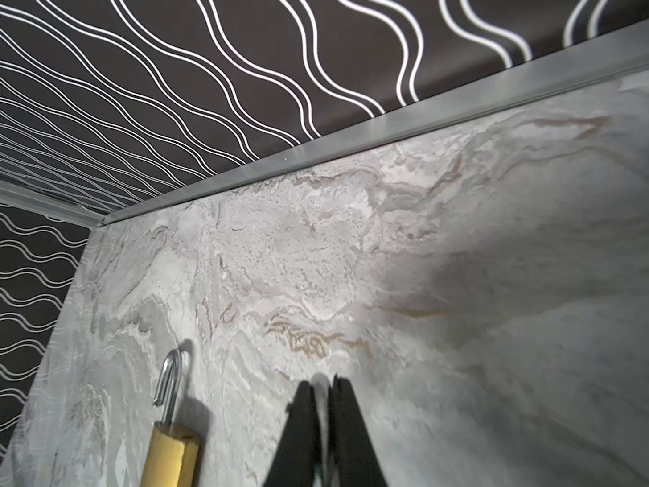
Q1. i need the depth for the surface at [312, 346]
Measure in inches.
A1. 6.2 inches

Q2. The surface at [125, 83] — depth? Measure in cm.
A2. 23.3 centimetres

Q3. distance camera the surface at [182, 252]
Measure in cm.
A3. 29.4 centimetres

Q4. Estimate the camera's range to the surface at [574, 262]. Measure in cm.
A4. 9.7 centimetres

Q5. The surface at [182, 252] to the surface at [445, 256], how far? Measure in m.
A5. 0.254 metres

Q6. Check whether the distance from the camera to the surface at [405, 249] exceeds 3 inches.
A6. Yes

